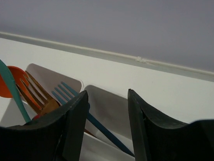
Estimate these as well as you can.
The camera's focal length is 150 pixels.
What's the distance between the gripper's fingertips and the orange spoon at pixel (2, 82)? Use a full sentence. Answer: The orange spoon at pixel (2, 82) is located 13.9 centimeters from the end effector's fingertips.
